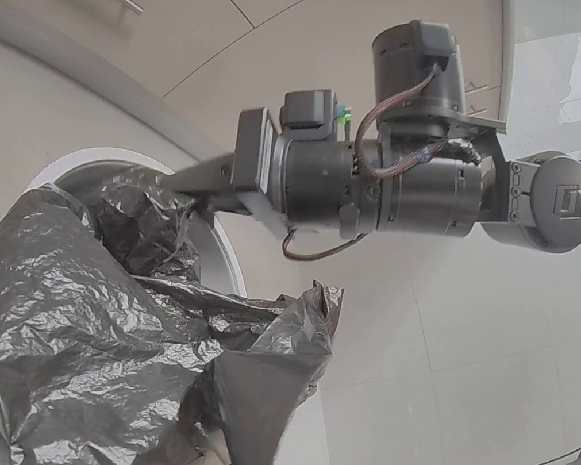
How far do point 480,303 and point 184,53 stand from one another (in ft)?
3.25

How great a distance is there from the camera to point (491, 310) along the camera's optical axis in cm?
82.3

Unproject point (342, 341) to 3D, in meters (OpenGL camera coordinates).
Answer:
(0.190, -0.374, -1.000)

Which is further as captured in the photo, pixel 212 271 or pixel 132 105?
pixel 132 105

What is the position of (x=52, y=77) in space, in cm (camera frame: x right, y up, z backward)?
(-43.4, 33.2, -45.7)

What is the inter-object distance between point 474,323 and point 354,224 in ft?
2.89

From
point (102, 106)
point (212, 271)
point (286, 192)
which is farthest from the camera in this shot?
point (102, 106)

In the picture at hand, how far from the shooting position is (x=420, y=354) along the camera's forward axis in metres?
0.87

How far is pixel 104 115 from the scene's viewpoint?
0.56m

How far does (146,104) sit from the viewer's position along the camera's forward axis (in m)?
0.61

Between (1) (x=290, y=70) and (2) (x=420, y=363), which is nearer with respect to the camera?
(1) (x=290, y=70)

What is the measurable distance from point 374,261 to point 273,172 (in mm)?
948

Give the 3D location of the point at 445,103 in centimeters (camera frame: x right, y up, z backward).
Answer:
(8.8, 7.7, -16.4)

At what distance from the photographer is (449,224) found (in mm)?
173

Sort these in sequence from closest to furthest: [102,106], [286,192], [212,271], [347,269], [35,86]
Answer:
[286,192] → [212,271] → [35,86] → [102,106] → [347,269]

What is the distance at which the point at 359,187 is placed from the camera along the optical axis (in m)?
0.17

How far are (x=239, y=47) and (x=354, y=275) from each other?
31.87 inches

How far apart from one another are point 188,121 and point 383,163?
0.60m

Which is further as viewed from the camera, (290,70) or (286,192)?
(290,70)

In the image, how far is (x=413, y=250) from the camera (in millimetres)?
1012

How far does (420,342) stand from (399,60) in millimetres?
909

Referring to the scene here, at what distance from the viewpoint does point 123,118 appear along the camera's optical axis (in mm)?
607

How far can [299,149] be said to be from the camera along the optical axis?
186mm
